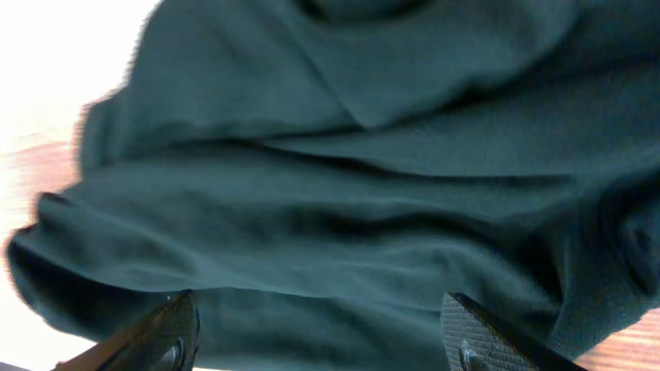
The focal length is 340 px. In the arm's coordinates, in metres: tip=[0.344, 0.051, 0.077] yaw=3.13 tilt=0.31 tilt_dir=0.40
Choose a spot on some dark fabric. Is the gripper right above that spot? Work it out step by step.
Dark fabric: at (349, 163)
Where the gripper would land: (364, 203)
Gap right in the image ≈ -0.008 m
Gap up in the image ≈ 0.016 m
Image right, in the arm's axes = (cos(yaw), sin(yaw)) = (cos(3.13), sin(3.13)) = (-1.000, 0.012)
Image up, in the arm's axes = (-sin(yaw), cos(yaw)) = (-0.012, -1.000)
Move = gap right × image right + gap up × image up = -0.008 × (-1.000, 0.012) + 0.016 × (-0.012, -1.000) = (0.008, -0.016) m
Target = tip + move = (0.344, 0.051) + (0.008, -0.016) = (0.352, 0.035) m
Length of the move = √(0.008² + (-0.016)²) = 0.018 m
Lined up (within 0.02 m)? 0.018 < 0.02, so yes
